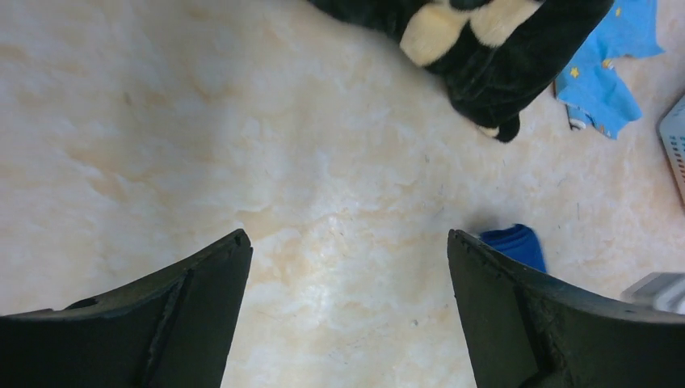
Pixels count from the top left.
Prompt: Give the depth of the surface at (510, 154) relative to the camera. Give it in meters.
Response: 0.399

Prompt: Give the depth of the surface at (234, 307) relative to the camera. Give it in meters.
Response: 0.130

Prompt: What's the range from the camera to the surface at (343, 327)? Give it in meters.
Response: 0.341

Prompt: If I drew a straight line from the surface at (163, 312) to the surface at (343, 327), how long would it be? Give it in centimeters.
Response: 28.5

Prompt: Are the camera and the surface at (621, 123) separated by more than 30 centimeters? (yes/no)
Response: Yes.

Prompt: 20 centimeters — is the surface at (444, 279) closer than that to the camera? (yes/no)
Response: No.

